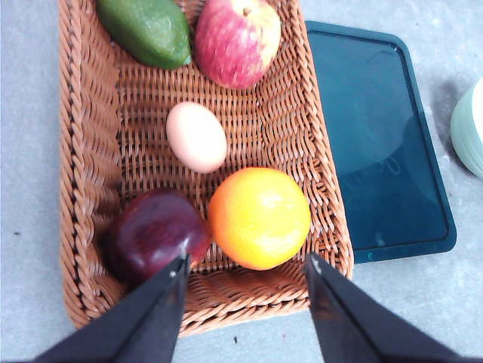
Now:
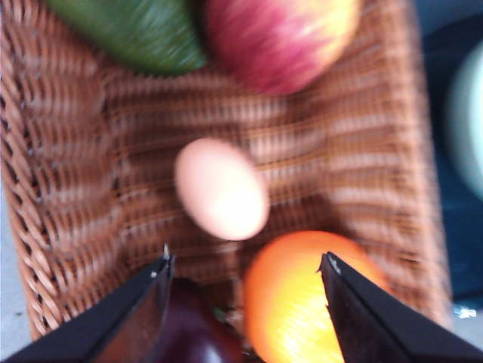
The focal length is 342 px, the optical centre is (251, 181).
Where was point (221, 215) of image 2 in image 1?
[199, 144]
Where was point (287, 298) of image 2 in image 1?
[243, 190]
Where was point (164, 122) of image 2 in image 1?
[156, 101]
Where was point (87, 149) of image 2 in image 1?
[106, 101]
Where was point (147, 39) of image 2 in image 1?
[160, 35]
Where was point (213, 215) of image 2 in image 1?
[193, 144]
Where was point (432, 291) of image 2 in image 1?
[337, 201]
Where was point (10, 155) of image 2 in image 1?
[69, 77]
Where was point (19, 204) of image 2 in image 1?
[70, 106]
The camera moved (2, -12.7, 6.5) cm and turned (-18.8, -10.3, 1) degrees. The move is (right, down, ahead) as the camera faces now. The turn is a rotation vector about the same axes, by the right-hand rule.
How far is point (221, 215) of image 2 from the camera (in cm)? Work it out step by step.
Match in image 1: (199, 144)
Lens distortion: small
With the camera's turn undone = (199, 144) rotated by (18.8, 10.3, -1) degrees = (258, 23)
Parallax in y = 23 - 215 = -192 px
Pixels from centre = 23 - 181 = -158 px
Depth = (focal length * move down - pixels from centre * move ahead) / parallax = (342 * (-12.7) - (-158) * 6.5) / (-192) = (-4343.4 - (-1027)) / (-192) = -3316.4 / (-192) = 17.3 cm
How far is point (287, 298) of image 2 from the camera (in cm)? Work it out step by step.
Match in image 1: (243, 190)
Lens distortion: small
With the camera's turn undone = (243, 190) rotated by (18.8, 10.3, -1) degrees = (306, 73)
Parallax in y = 73 - 298 = -225 px
Pixels from centre = 73 - 181 = -108 px
Depth = (focal length * move down - pixels from centre * move ahead) / parallax = (342 * (-12.7) - (-108) * 6.5) / (-225) = (-4343.4 - (-702)) / (-225) = -3641.4 / (-225) = 16.2 cm
